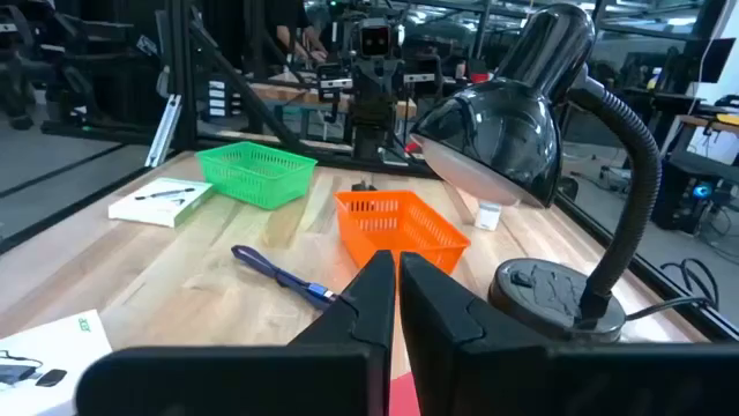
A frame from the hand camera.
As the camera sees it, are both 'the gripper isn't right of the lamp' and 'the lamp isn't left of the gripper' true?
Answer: yes
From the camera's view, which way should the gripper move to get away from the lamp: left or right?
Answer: left
